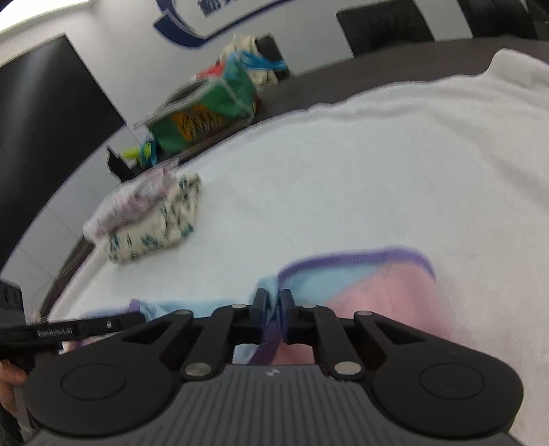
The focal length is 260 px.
**Question:** Distance, pixel <422, 123> to pixel <132, 195>, in centimeters? Reply in plain English.
**Answer:** Measured in 3D, the distance from pixel <422, 123> to pixel <132, 195> is 36.3 centimeters.

**Question:** From this vantage point, how far off is pixel <111, 87>, in centimeters? Reply in plain English.
**Answer:** Pixel <111, 87> sits 196.4 centimeters from the camera.

**Question:** Pixel <106, 133> vs pixel <377, 164>: how much deeper into the scene is the first, in centimeters? Reply in plain English.
**Answer:** Depth-wise, pixel <106, 133> exceeds pixel <377, 164> by 170.5 centimeters.

**Question:** Measured from the camera, is pixel <177, 51> farther than pixel <422, 123>? Reply YES or NO.
**Answer:** YES

